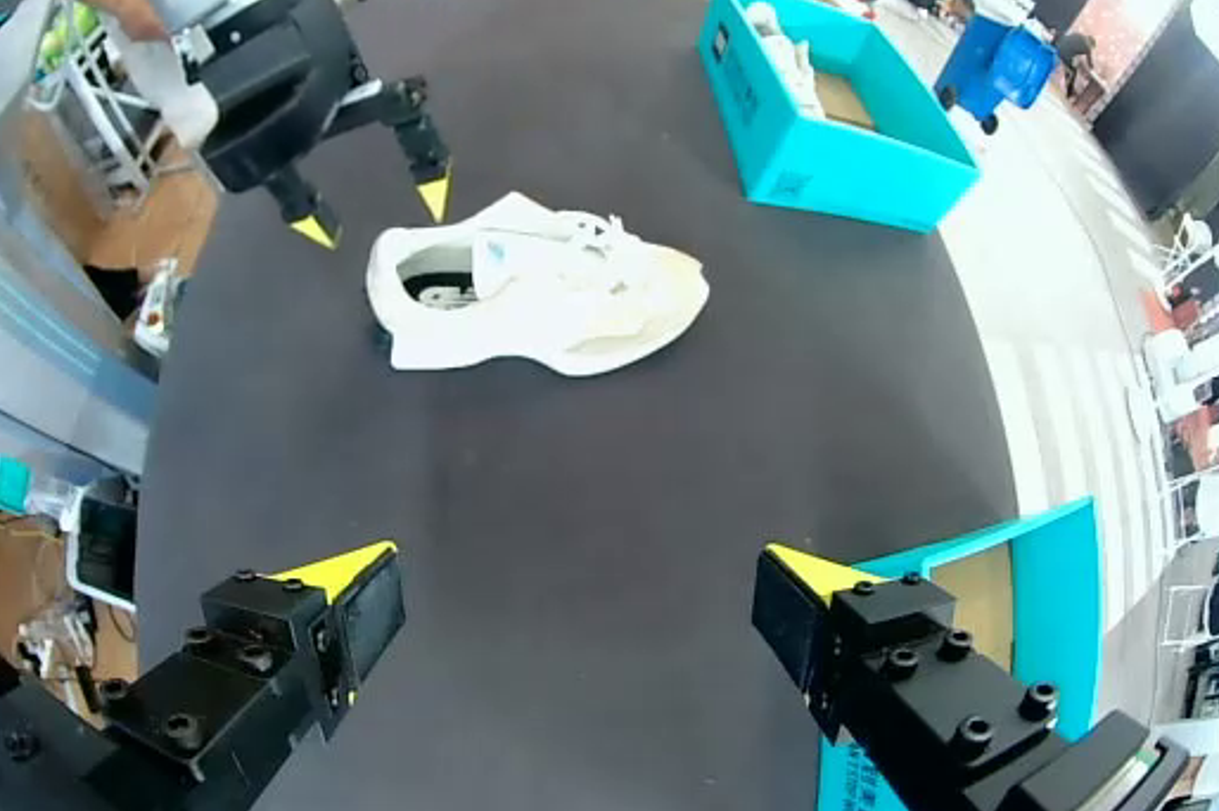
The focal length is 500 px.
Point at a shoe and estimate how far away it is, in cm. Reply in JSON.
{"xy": [537, 288], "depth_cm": 34.9}
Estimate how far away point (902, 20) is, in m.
2.77
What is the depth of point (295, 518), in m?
0.36
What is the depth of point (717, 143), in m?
0.57
